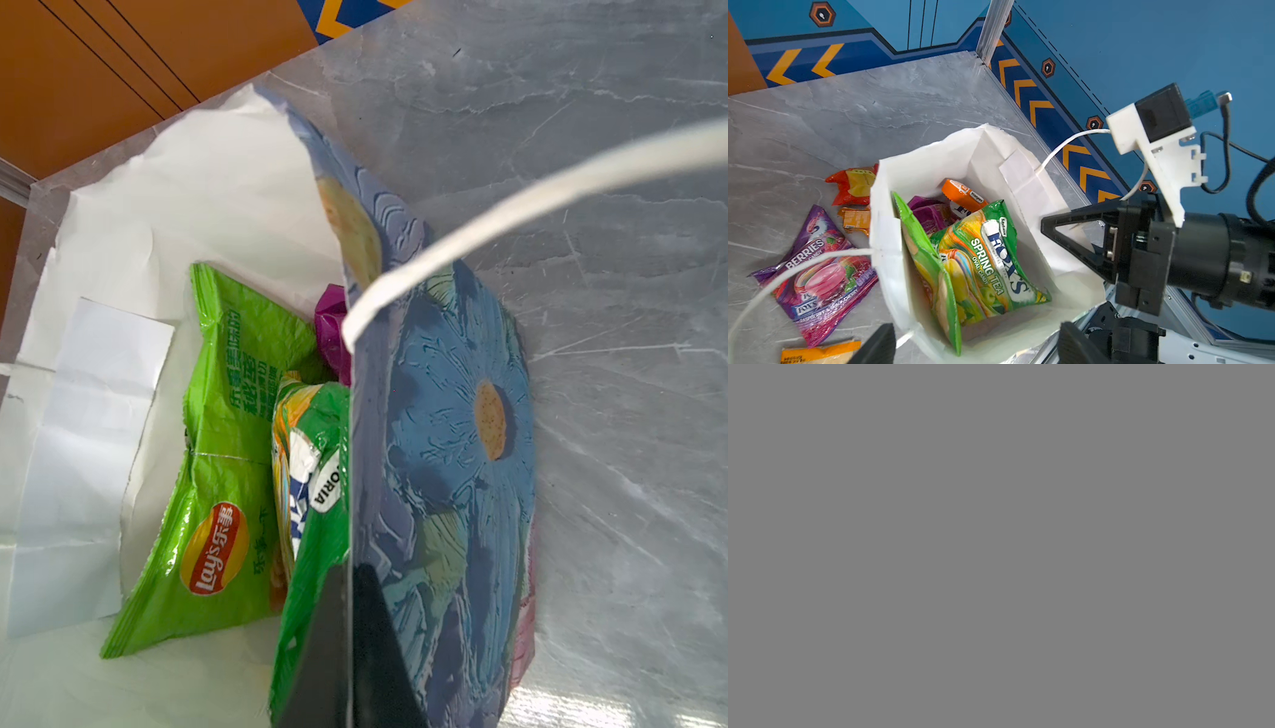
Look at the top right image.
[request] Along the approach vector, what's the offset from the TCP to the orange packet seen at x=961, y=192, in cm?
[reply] About 20.9 cm along the axis.
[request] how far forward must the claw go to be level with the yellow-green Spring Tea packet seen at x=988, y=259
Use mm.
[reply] 150 mm.
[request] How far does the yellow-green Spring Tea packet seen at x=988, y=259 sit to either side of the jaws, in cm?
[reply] 1.4 cm to the right to line up with the yellow-green Spring Tea packet seen at x=988, y=259.
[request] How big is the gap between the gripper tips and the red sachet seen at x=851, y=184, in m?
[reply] That's about 0.405 m.
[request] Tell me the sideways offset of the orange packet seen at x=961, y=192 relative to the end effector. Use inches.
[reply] Just about 0.7 in to the left.
